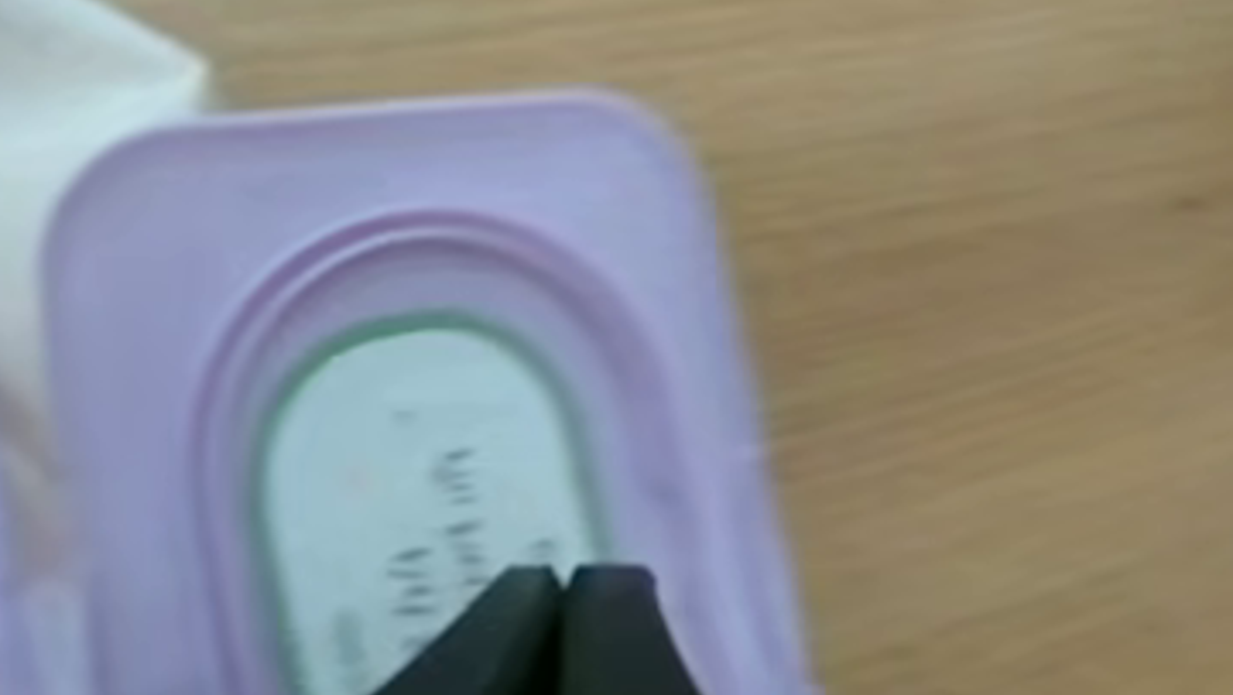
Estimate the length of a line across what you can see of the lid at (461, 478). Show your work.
True size ≈ 6.6 cm
Edge pixels: (81, 508), (760, 456)
Size in the image = √((760 − 81)² + (508 − 456)²) = 681 px
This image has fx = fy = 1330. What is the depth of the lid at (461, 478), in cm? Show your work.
Depth = focal length × true size / size in the image = 1330 × 6.6 / 681 = 12.9 cm
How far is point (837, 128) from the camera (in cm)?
22.8
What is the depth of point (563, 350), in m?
0.134
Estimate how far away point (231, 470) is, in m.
0.118
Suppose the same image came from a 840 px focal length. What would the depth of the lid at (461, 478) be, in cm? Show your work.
Depth = focal length × true size / size in the image = 840 × 6.6 / 681 = 8.1 cm
